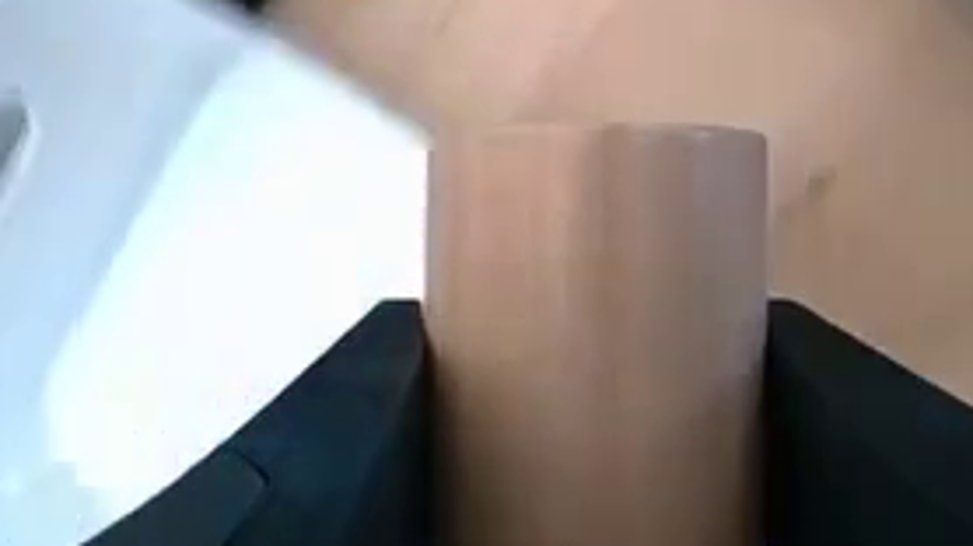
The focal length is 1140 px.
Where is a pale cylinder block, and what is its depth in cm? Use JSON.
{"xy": [596, 425], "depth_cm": 8.5}
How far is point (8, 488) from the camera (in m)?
0.267
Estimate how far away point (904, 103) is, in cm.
23.0
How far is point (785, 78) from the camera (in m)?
0.237
